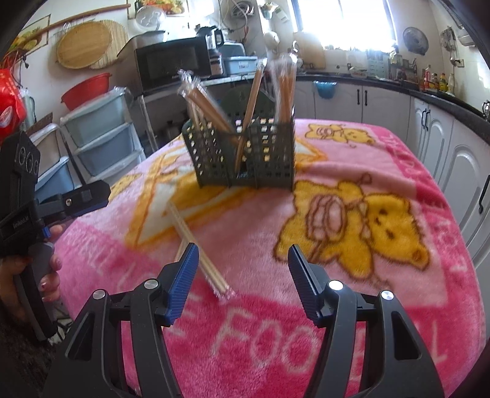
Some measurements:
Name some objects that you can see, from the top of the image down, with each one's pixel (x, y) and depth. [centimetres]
- black microwave oven: [147, 64], 65.2 cm
- wooden chopsticks: [284, 69], 16.2 cm
- wooden chopsticks: [251, 103], 22.9 cm
- plastic storage drawer: [107, 150], 68.4 cm
- dark green plastic basket: [269, 152], 26.7 cm
- pink bear blanket: [361, 207], 23.1 cm
- wooden chopsticks: [217, 281], 17.9 cm

